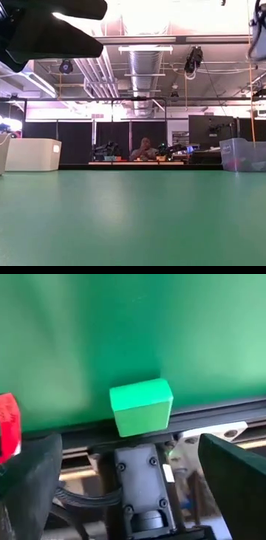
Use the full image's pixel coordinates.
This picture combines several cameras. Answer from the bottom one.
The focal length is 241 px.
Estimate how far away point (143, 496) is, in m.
0.155
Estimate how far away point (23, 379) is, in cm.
12.8
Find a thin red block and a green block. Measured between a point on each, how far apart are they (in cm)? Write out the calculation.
Thin red block: at (4, 420), depth ~ 14.4 cm
Green block: at (141, 406), depth ~ 13.8 cm
Offset in the image plane ~ 8.2 cm
Depth offset = 14.4 - 13.8 = 0.6 cm
Straight-line distance = sqrt(offset in the image plane**2 + depth offset**2) = sqrt(8.2**2 + 0.6**2) = 8.2 cm
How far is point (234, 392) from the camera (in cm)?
18.4
